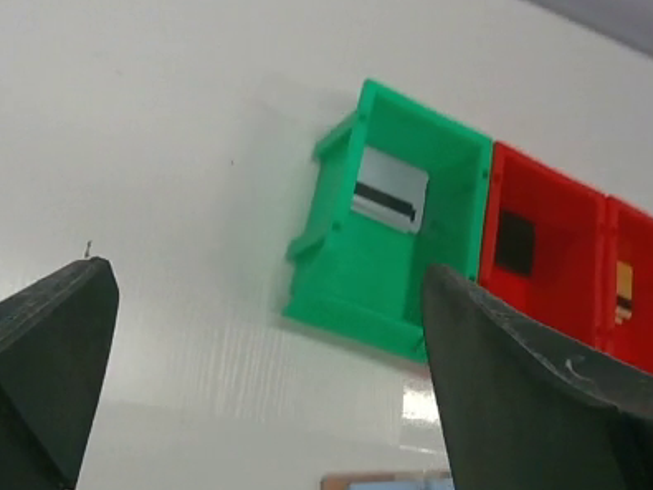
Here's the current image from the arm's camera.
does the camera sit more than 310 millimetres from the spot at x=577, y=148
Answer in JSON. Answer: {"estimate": true}
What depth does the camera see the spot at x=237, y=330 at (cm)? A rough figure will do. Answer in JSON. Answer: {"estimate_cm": 47}
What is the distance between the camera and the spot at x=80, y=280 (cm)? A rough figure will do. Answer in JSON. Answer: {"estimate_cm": 12}
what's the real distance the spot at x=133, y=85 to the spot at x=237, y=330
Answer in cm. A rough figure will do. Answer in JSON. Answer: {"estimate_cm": 20}
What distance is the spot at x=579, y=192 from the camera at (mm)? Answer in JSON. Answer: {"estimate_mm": 546}
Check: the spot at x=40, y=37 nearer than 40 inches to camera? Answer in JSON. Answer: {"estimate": true}
